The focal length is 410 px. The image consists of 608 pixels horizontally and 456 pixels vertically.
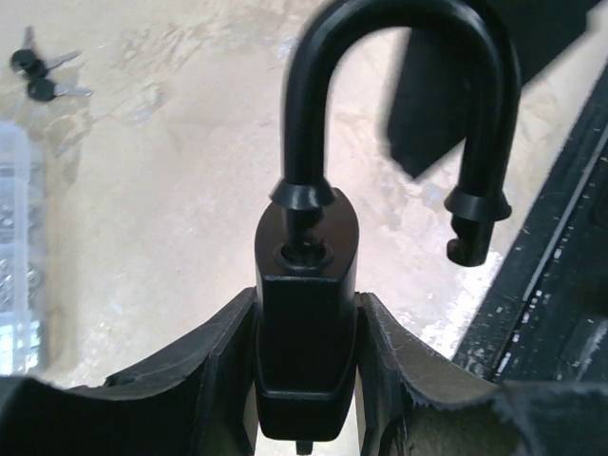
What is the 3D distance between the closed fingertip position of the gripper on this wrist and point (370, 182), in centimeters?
24.5

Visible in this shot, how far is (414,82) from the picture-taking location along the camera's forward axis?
0.243 feet

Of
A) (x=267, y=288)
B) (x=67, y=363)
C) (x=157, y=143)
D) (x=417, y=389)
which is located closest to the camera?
(x=417, y=389)

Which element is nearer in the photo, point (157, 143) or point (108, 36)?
point (157, 143)

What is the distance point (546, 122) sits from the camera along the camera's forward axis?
15.55 inches

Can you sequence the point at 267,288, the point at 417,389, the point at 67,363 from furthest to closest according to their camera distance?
1. the point at 67,363
2. the point at 267,288
3. the point at 417,389

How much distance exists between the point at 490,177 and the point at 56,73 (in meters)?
0.438

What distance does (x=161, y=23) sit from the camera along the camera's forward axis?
41.2 cm

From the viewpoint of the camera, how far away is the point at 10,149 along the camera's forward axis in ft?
1.101

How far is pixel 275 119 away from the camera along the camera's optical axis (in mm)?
390

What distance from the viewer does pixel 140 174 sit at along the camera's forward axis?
0.375 m

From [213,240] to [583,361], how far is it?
0.339 metres

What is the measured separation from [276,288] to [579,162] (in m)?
0.416

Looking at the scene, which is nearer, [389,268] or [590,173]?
[389,268]

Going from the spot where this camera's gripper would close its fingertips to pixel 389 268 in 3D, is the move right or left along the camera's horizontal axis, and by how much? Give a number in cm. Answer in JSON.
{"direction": "right", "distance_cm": 7.3}

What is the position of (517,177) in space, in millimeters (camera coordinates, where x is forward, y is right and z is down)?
(381, 207, -49)

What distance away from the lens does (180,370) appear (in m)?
0.077

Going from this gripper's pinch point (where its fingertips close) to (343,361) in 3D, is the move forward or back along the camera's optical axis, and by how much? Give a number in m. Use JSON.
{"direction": "back", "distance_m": 0.048}

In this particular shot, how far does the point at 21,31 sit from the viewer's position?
1.335ft

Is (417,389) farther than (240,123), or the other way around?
(240,123)

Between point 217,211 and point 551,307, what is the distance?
0.310 m

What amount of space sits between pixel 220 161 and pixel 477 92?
32.6 cm

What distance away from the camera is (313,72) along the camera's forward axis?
0.231ft

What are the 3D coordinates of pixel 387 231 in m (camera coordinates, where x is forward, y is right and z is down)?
(0.366, 0.076, 0.003)

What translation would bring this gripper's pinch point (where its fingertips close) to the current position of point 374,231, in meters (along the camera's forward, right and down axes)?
(0.218, 0.062, -0.023)

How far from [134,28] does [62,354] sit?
12.10 inches

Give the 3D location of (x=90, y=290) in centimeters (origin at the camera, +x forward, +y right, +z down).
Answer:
(35.0, -17.7, 5.2)
